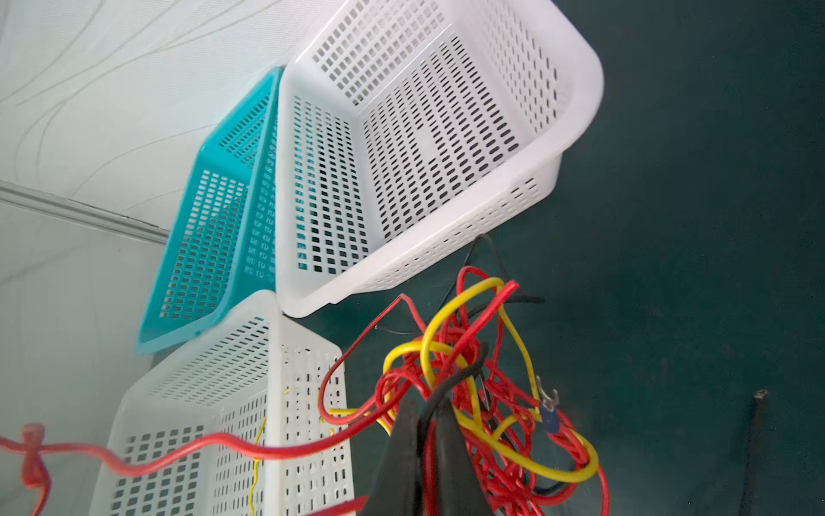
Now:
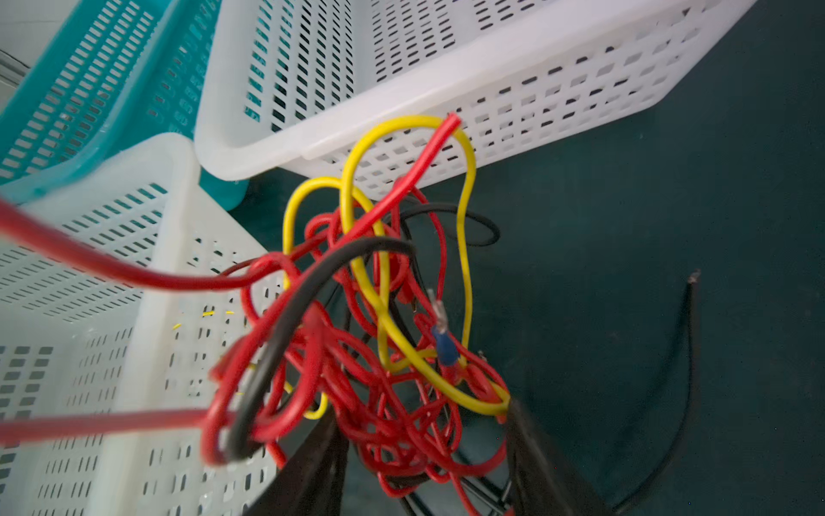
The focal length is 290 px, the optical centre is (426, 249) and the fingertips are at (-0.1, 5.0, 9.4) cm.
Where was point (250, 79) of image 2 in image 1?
[298, 253]
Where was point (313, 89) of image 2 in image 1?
[337, 250]
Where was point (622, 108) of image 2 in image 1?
[527, 202]
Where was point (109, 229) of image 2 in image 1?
[234, 345]
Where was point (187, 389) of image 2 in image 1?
[296, 438]
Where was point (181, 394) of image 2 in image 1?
[294, 441]
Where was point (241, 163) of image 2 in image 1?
[305, 307]
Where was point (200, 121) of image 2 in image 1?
[277, 283]
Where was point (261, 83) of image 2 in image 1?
[305, 252]
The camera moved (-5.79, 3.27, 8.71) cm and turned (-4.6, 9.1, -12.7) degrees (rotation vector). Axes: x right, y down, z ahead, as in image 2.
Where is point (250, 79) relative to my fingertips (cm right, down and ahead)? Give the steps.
Same point in image 1: (298, 253)
Lens distortion: small, but non-square pixels can throw off triangulation
Estimated depth ~ 16.2 cm
Right of the camera ~ -9.9 cm
Down from the camera ~ -8.9 cm
From the fingertips = (right, down, depth) - fingertips = (-9.9, -8.9, 16.2) - (-0.1, 5.0, 9.4) = (-9.8, -13.9, 6.8) cm
If I closed now, would that point be between the fingertips? no
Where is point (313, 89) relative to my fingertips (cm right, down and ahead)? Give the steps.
Same point in image 1: (337, 250)
Lens distortion: small, but non-square pixels can throw off triangulation
Estimated depth ~ 20.6 cm
Right of the camera ~ -8.1 cm
Down from the camera ~ -10.7 cm
From the fingertips = (right, down, depth) - fingertips = (-8.1, -10.7, 20.6) - (-0.1, 5.0, 9.4) = (-8.0, -15.7, 11.2) cm
If I closed now, would that point be between the fingertips? no
